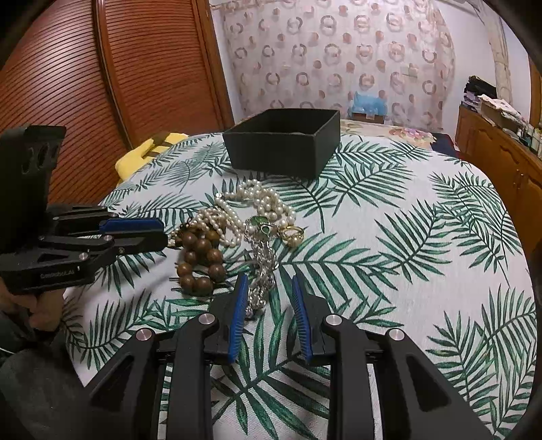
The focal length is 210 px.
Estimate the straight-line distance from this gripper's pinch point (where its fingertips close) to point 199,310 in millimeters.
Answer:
62

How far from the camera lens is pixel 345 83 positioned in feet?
5.188

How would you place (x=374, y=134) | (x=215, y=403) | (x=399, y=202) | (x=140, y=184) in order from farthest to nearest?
(x=374, y=134), (x=140, y=184), (x=399, y=202), (x=215, y=403)

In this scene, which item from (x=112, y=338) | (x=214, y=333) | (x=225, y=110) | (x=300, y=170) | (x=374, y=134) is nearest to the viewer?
(x=214, y=333)

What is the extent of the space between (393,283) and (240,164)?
24.0 centimetres

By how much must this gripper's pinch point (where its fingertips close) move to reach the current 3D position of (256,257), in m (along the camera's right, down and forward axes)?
(-0.012, -0.013, 0.039)

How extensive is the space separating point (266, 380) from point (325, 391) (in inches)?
1.41

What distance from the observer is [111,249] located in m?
0.114

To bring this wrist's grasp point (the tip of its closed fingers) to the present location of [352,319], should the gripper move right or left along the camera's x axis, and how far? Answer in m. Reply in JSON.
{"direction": "right", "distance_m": 0.053}

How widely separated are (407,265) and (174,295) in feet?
0.631

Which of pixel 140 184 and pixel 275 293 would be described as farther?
pixel 140 184

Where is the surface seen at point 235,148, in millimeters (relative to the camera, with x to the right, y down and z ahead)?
(-47, -107, 263)

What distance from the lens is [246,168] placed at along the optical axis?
11.06 inches

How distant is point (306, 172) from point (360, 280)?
14.4 cm

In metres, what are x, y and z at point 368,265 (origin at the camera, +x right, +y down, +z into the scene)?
(0.077, 0.029, 0.148)

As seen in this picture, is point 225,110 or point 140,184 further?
point 225,110

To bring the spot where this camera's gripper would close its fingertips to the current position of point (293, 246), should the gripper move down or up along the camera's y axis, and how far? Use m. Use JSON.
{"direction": "up", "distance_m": 0.022}

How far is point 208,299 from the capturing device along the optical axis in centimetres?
15.0

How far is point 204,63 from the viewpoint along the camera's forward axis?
1011mm

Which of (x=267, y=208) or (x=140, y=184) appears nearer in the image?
(x=267, y=208)

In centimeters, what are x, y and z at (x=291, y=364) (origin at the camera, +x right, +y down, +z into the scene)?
(1.3, 8.3, 10.8)

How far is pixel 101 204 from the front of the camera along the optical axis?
326 millimetres

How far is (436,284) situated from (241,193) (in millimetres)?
210

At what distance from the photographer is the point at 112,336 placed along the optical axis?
5.02 inches

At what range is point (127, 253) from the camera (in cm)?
12.7

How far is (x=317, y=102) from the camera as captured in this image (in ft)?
5.982

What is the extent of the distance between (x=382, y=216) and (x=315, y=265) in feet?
0.284
